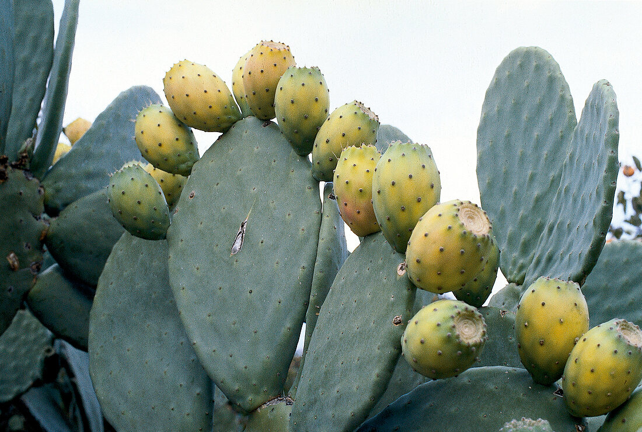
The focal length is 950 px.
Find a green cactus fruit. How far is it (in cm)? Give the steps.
Location: (404, 190)
Opposite edges: (393, 246), (413, 144)
Size in pixels = sqrt((413 - 393)^2 + (246 - 144)^2) = 104 px
Physical size ≈ 8.0 cm
Depth = focal length * physical size / size in pixels = 950 * 8.0 / 104 = 73.1 cm
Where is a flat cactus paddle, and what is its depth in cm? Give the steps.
Location: (246, 258)
Opposite edges: (238, 410), (251, 116)
Size in pixels = sqrt((251 - 238)^2 + (410 - 116)^2) = 294 px
Physical size ≈ 27.5 cm
Depth = focal length * physical size / size in pixels = 950 * 27.5 / 294 = 88.9 cm
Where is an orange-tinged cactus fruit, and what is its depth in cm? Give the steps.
Location: (550, 327)
Opposite edges: (538, 383), (558, 279)
Size in pixels = sqrt((558 - 538)^2 + (383 - 279)^2) = 106 px
Physical size ≈ 7.9 cm
Depth = focal length * physical size / size in pixels = 950 * 7.9 / 106 = 70.8 cm
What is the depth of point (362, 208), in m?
0.79
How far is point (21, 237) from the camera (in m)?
1.07
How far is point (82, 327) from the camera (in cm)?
110.6
